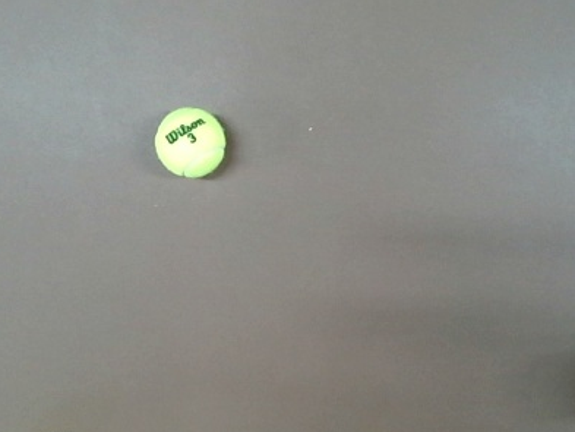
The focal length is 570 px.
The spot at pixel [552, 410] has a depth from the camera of 638 mm.
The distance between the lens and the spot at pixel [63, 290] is 619 mm.
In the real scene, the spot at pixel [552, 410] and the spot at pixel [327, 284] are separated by 301 mm, point to point.
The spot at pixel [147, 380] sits 630 mm from the camera.
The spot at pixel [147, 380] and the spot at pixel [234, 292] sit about 144 mm from each other.
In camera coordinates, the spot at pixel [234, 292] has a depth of 620 mm.
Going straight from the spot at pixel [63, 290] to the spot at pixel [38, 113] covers 192 mm.
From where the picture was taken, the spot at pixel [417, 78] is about 600 mm away.
